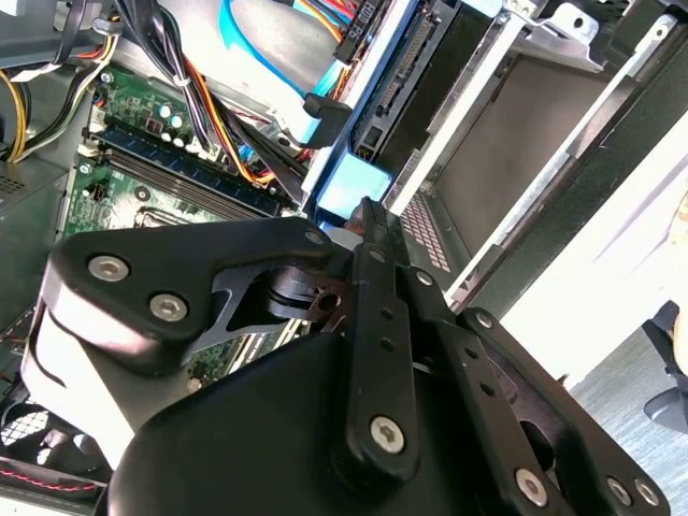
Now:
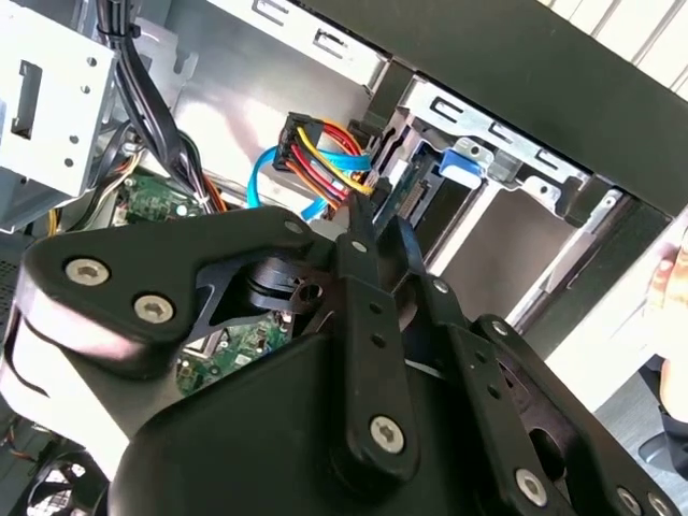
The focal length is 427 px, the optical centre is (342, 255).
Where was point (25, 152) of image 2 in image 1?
out of view
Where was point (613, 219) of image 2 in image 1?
[663, 56]
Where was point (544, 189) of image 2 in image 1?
[578, 23]
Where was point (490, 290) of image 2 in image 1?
[504, 188]
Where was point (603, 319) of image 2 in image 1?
[621, 255]
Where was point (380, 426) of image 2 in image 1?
on the gripper
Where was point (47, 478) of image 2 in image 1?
[26, 401]
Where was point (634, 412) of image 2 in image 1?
[636, 384]
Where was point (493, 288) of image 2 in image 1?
[507, 185]
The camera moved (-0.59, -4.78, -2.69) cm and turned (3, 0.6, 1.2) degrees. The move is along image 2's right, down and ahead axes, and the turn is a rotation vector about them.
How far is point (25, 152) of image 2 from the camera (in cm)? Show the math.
Same point in image 1: out of view, so can't triangulate
Depth ≈ 16.5 cm
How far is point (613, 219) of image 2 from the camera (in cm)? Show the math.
Same point in image 1: (663, 56)
Lens distortion: small
Without the rotation = (663, 56) rotated by (-3, -0.6, -1.2) degrees = (645, 78)
Parallax in y = 78 - 219 = -141 px
Pixels from centre = 78 - 255 = -177 px
Depth = (focal length × move down - pixels from centre × move ahead) / parallax = (427 × (-4.78) - (-177) × (-2.69)) / (-141) = (-2041.06 - 476.13) / (-141) = -2517.19 / (-141) = 17.9 cm
